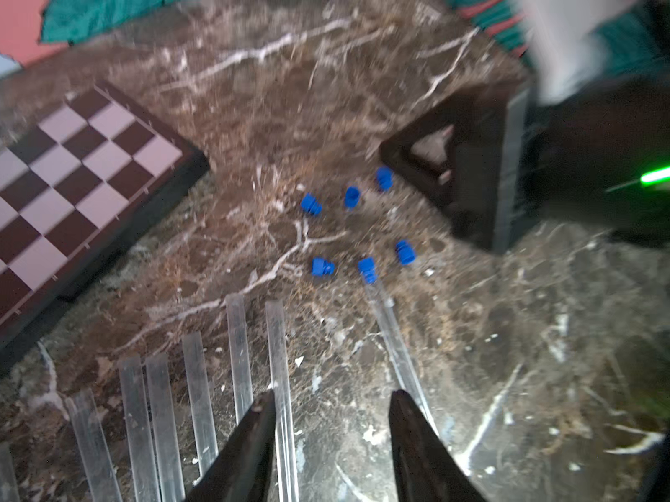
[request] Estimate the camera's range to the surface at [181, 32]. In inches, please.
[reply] About 14.2 in from the camera.
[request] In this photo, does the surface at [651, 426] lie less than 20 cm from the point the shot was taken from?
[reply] nope
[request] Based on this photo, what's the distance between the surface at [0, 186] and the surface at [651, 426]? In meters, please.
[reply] Straight line: 0.614 m.
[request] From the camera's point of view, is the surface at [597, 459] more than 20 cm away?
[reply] yep
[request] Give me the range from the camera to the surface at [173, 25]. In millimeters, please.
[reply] Around 364 mm.
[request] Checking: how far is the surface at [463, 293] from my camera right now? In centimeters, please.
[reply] The surface at [463, 293] sits about 28.5 cm away.
